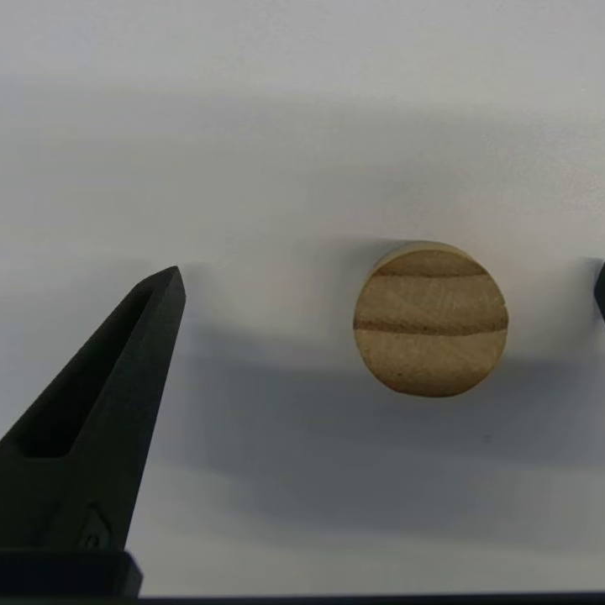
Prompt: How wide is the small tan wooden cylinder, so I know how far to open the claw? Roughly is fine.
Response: about 31 mm

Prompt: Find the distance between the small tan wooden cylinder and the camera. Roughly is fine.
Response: about 111 mm

